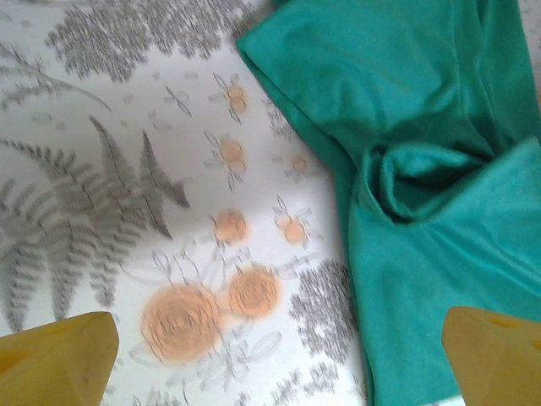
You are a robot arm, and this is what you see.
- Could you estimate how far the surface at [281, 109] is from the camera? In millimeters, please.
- approximately 206 mm
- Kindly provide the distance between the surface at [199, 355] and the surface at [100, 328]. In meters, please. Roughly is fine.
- approximately 0.10 m
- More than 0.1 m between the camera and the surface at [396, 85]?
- yes
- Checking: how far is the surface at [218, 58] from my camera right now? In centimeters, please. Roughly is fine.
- approximately 20 cm
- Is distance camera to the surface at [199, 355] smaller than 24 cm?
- yes
